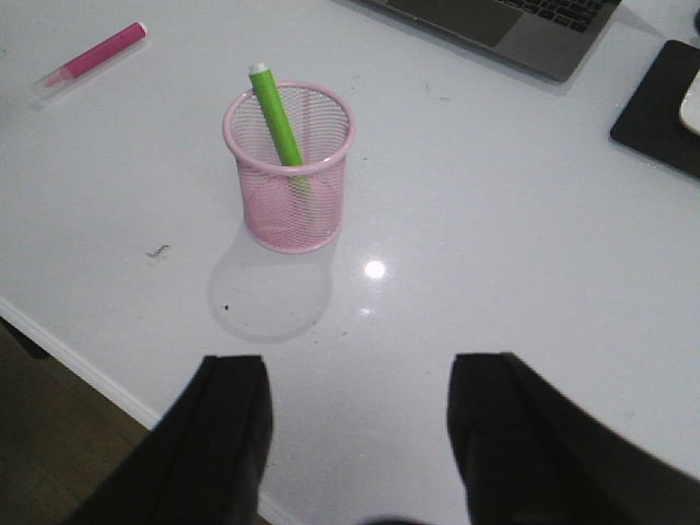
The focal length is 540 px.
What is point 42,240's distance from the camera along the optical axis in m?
0.419

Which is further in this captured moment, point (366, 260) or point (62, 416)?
point (62, 416)

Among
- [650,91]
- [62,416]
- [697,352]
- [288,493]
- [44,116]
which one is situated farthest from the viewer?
[62,416]

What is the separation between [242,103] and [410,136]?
18.6cm

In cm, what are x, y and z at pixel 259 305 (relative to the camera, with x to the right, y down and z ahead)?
(-6.4, 4.1, 39.6)

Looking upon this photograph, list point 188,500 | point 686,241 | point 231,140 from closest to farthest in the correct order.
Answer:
1. point 188,500
2. point 231,140
3. point 686,241

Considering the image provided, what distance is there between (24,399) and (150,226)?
3.075 feet

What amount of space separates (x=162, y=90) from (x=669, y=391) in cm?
49.6

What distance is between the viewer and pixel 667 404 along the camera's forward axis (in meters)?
0.368

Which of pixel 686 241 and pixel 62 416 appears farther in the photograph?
pixel 62 416

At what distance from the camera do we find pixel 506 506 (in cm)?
7.7

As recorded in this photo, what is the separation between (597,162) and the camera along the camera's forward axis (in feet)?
1.628

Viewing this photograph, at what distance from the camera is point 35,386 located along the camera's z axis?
3.788ft

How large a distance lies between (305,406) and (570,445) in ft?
0.954

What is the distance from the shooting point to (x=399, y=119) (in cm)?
51.7

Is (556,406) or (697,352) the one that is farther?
(697,352)

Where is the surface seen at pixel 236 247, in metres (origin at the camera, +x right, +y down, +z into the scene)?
(-0.086, -0.002, 0.423)

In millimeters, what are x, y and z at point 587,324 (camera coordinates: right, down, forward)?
(178, 55, 400)

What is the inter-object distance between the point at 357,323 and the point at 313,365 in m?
0.045

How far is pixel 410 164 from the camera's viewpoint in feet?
1.588

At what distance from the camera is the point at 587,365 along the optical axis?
1.249 ft

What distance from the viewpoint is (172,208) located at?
443 mm

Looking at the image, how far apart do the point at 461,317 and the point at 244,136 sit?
8.09 inches
